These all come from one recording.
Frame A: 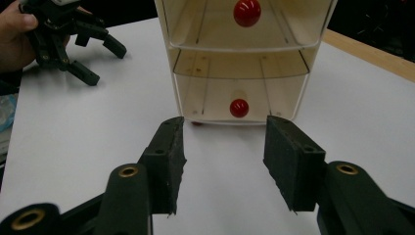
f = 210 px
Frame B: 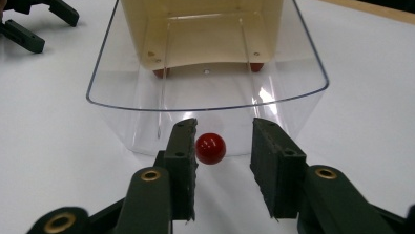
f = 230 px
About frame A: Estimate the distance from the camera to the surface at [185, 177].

About 20.7 cm.

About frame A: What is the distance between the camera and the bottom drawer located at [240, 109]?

Roughly 21.1 cm.

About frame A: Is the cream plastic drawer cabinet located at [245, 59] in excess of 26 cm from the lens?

No.

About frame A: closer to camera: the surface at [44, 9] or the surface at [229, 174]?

The surface at [229, 174] is closer to the camera.

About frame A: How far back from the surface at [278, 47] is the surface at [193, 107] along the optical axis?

The gap is 4.9 cm.

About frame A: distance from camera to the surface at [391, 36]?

Somewhere near 172.0 cm.

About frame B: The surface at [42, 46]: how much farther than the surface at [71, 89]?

About 5.5 cm.

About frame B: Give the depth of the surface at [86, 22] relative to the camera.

The depth is 35.7 cm.

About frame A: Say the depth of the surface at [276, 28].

16.4 cm.

